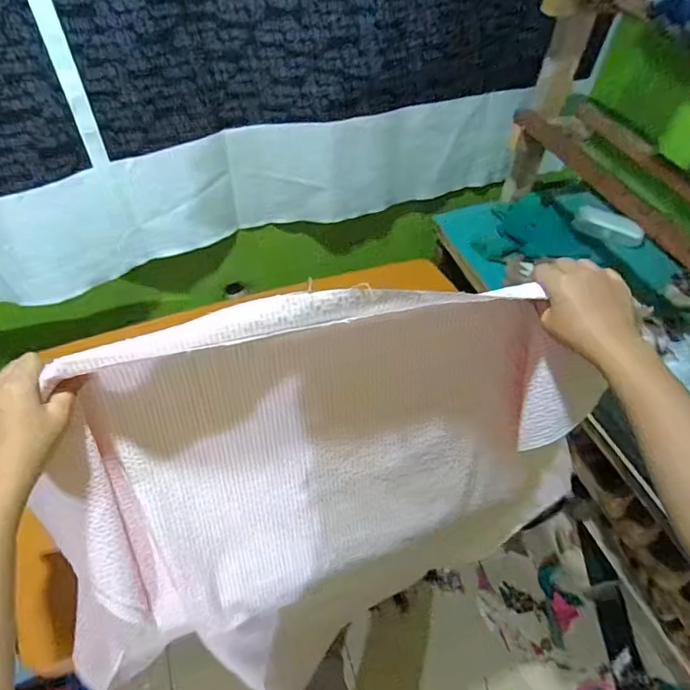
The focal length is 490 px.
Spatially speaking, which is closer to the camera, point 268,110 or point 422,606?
point 268,110

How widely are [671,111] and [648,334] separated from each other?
0.496 meters

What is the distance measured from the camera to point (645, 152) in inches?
38.51

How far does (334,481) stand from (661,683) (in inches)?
41.61

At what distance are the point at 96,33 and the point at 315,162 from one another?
43.5 centimetres

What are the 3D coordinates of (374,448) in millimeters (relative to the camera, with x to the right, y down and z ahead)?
(31, 119, 555)

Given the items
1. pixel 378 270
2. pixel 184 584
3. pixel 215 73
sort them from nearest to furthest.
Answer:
1. pixel 184 584
2. pixel 215 73
3. pixel 378 270

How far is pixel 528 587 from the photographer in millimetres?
1211

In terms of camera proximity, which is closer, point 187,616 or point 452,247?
point 187,616

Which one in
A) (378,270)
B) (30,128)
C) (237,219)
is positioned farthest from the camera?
(237,219)

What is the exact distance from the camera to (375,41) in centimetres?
89.9

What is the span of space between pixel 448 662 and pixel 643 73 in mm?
1358

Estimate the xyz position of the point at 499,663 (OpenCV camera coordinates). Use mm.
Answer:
(352, 737, 1113)

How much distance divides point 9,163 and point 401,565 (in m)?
1.166

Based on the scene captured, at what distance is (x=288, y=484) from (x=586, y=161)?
1016 mm

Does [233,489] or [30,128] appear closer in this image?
[233,489]

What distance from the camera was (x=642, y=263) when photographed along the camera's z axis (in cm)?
110.1

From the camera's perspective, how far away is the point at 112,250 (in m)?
0.963

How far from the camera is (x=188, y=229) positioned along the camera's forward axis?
3.398ft

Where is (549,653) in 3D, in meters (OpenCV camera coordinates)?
(0.471, 0.720, 1.129)

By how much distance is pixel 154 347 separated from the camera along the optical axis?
1.380 ft

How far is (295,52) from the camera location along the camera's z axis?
2.867 feet

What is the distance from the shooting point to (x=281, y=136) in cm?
97.8
